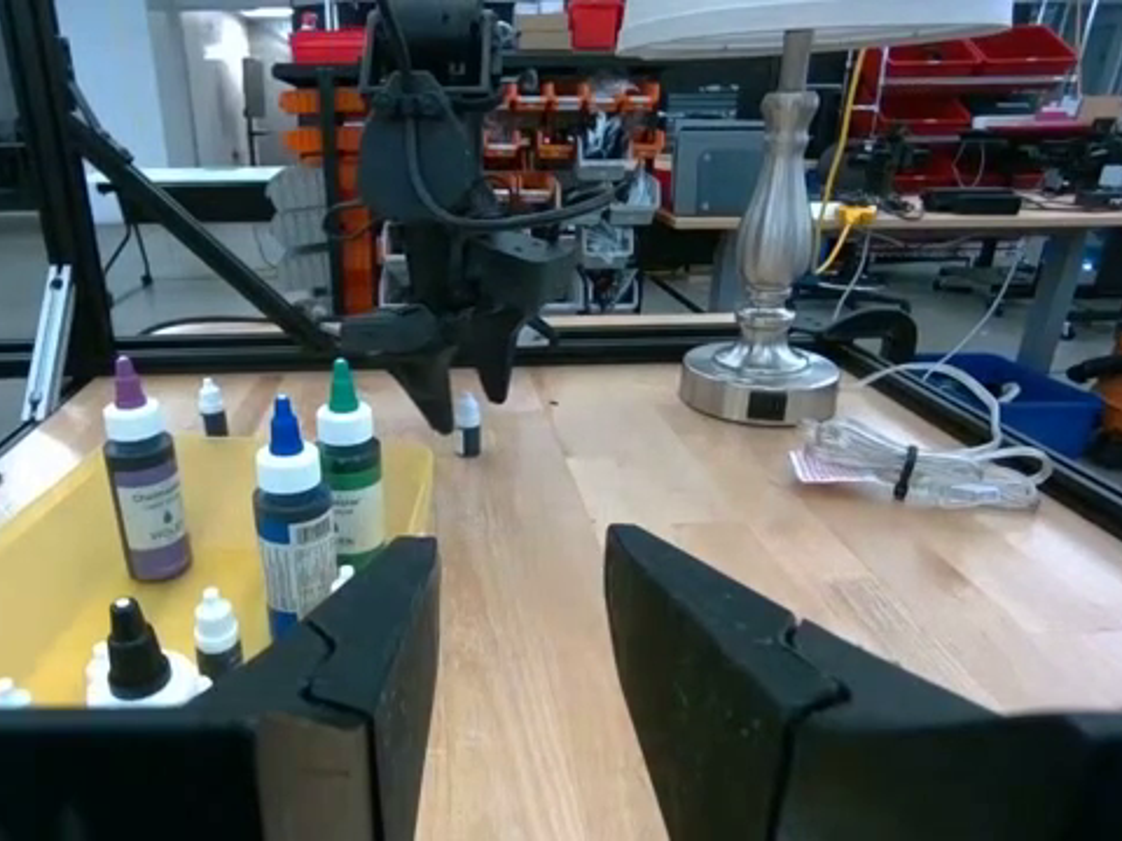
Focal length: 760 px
Relative to the purple bottle at pixel [136, 452], does the lamp at pixel [756, 381] belong to the foreground or the background of the shot?
Answer:
the background
A robot ignoring depth compares the image sizes of the lamp at pixel [756, 381] and the purple bottle at pixel [136, 452]. Would it overestimate or underestimate the true size of the purple bottle at pixel [136, 452] relative to the lamp at pixel [756, 381]?
Answer:
overestimate
Pushing the lamp at pixel [756, 381] in a straight line until it touches the green-tipped bottle at pixel [344, 419]: which way does the lamp at pixel [756, 381] travel in the camera's view, left or right?
Answer:
left
To hide the purple bottle at pixel [136, 452], which half of the photo should you cover, the left or right?
Answer:
left
To increase the gap between the green-tipped bottle at pixel [344, 419] and the lamp at pixel [756, 381] by moving only the green-tipped bottle at pixel [344, 419], do I sweep it right or left in the image?
Answer:
left
